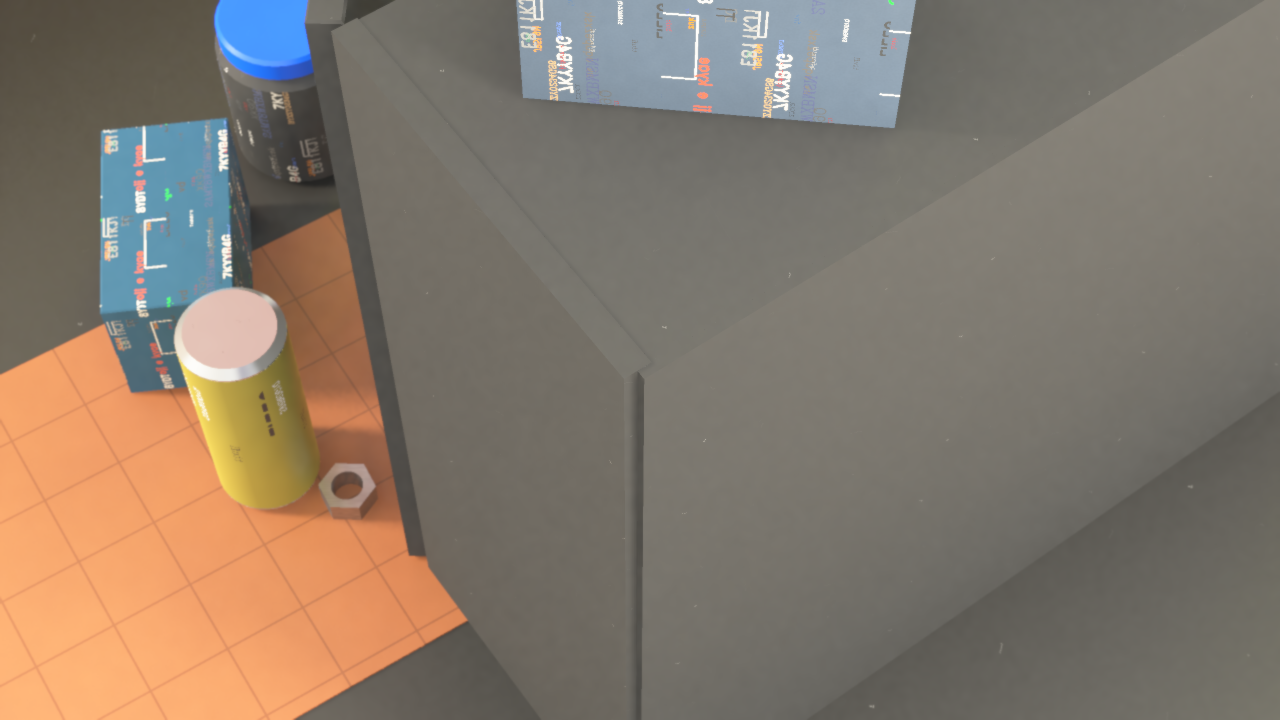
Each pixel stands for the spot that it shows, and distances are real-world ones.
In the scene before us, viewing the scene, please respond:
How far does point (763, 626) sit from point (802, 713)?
0.143 m

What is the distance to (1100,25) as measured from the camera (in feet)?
2.411

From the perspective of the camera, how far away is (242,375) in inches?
38.80

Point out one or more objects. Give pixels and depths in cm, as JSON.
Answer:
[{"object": "box", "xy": [167, 238], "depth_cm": 109.2}, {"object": "can", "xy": [249, 396], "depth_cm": 100.0}]

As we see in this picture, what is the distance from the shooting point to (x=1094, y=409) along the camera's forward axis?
96.0 centimetres

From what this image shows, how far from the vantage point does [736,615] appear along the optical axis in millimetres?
864

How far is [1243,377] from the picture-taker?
1073mm

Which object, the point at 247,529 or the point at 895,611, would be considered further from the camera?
the point at 247,529

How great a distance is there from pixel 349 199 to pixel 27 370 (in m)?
0.393

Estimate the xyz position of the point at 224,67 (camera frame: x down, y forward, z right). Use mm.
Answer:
(-159, 1146, -226)

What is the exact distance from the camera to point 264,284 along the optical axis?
117.2 cm

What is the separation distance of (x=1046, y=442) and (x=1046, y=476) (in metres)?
0.042

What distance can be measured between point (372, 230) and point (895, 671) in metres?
0.383

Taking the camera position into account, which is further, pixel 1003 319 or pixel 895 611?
pixel 895 611

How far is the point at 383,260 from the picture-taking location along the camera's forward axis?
834mm

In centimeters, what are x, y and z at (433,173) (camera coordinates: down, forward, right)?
(-6.3, 71.6, -7.0)

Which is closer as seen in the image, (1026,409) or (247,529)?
(1026,409)

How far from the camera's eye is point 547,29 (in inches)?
26.97
